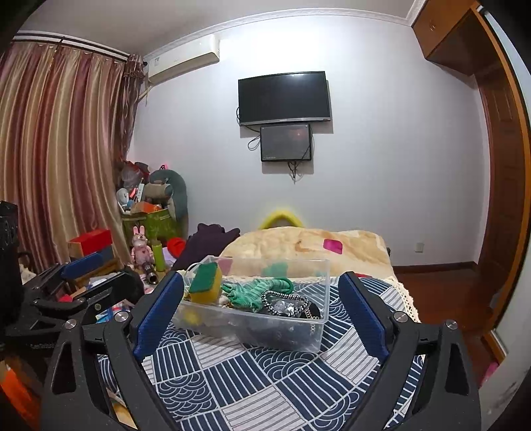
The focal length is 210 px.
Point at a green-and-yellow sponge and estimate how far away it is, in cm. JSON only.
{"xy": [206, 282], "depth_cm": 27.6}
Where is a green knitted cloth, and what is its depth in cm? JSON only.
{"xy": [259, 290], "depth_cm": 27.3}
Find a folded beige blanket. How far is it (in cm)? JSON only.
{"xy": [315, 245], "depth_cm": 82.5}
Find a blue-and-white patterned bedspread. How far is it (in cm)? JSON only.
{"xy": [259, 374], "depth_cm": 21.1}
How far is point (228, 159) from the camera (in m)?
1.695
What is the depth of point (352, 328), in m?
0.256
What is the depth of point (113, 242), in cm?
150.4
